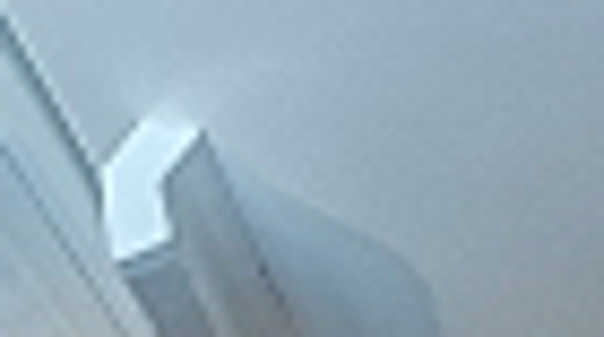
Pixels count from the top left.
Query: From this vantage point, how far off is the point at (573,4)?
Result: Maybe 9.1 cm.
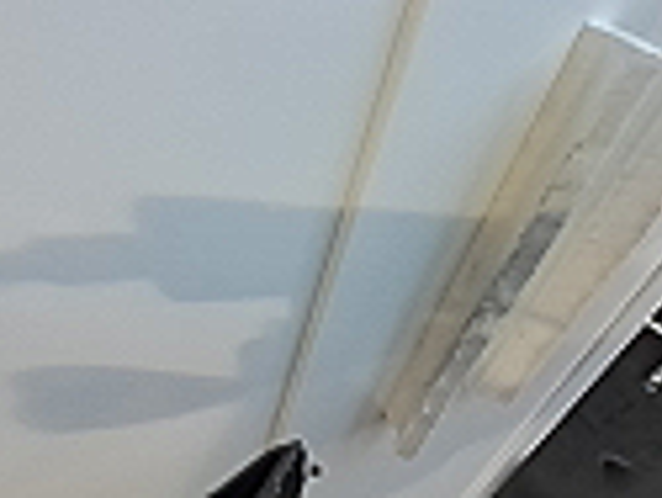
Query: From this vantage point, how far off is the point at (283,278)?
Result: Maybe 15.9 cm.
